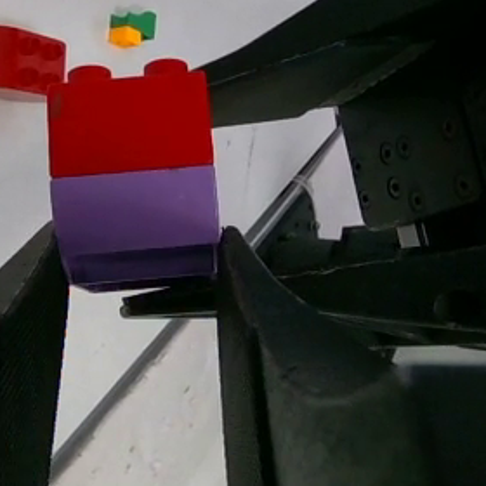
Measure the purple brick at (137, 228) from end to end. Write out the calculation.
Real size ≈ 3.1 cm
Edge pixels: (57, 236), (216, 222)
Size in the image = √((216 - 57)² + (236 - 222)²) = 160 px
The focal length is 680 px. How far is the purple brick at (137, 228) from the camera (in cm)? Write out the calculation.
Distance = focal length · real size / size in the image = 680 · 3.1 / 160 = 13.2 cm
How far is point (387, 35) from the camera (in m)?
0.151
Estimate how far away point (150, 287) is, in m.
0.153
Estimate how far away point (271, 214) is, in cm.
67.7
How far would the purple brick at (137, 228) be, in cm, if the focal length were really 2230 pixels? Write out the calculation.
Distance = focal length · real size / size in the image = 2230 · 3.1 / 160 = 43.2 cm
